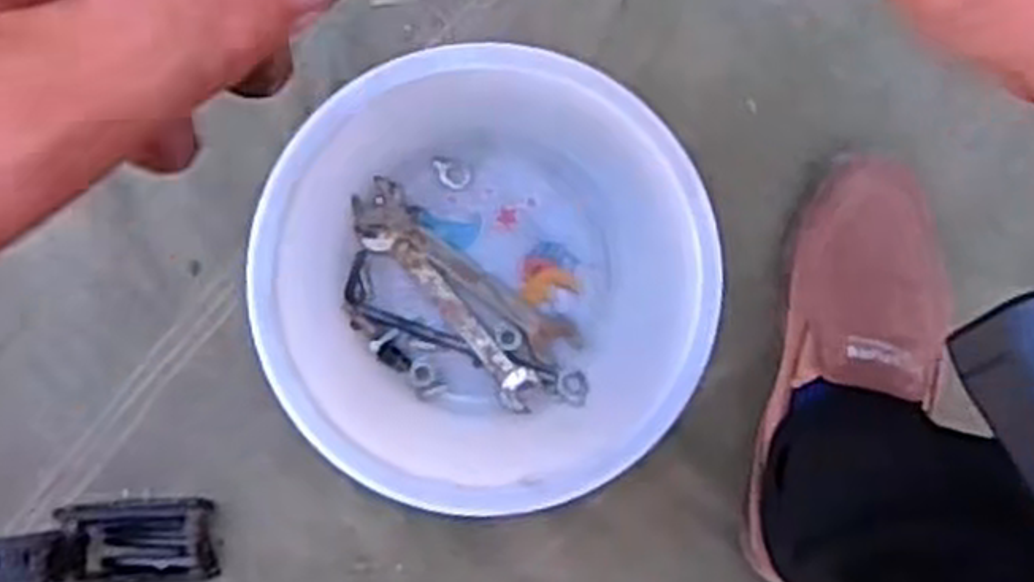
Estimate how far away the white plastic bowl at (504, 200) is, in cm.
70.9
